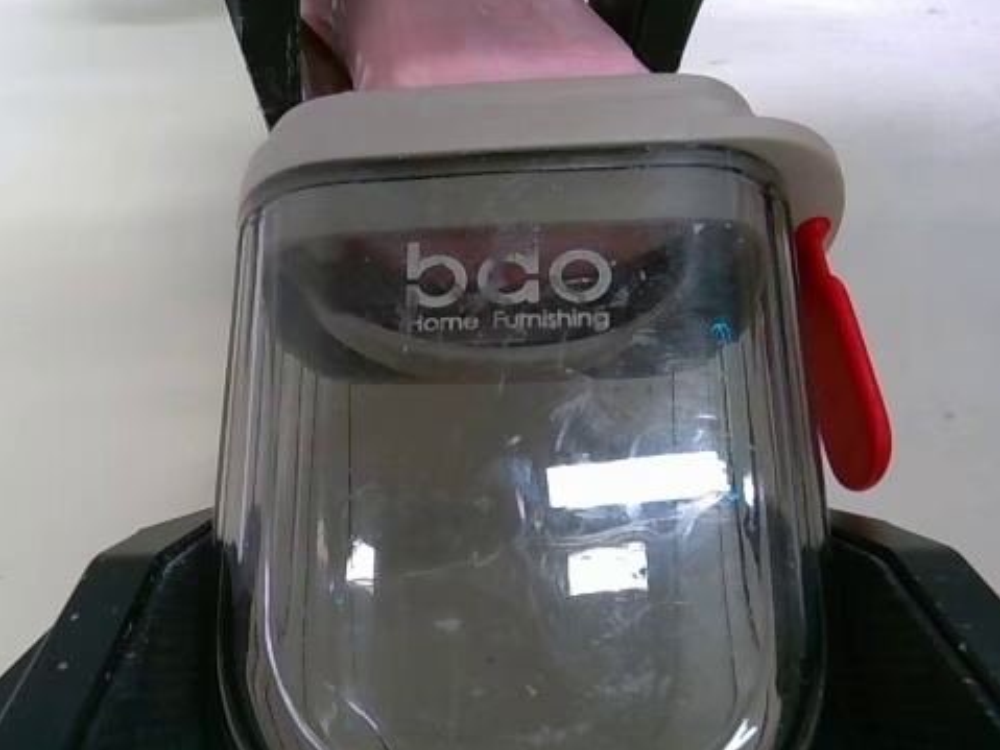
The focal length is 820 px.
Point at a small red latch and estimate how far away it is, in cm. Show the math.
Location: (844, 383)
Edge pixels: (800, 226), (871, 488)
Span in pixels = √((871 − 800)² + (488 − 226)²) = 271 px
Real span ≈ 3.3 cm
Depth = focal length × real span / span in pixels = 820 × 3.3 / 271 = 10.0 cm
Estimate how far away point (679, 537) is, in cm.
8.2
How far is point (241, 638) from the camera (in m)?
0.08
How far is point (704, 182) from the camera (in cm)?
9.0
